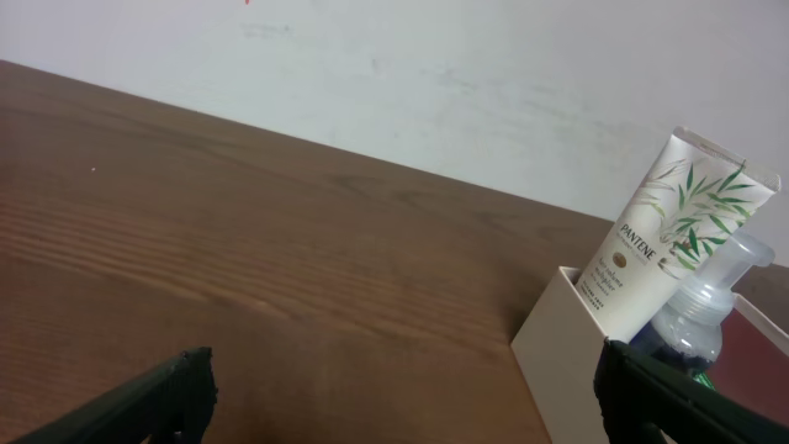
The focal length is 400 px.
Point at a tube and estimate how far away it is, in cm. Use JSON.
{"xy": [705, 189], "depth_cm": 22.1}
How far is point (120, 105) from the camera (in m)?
0.530
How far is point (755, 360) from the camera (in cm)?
32.7
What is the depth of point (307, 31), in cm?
52.1
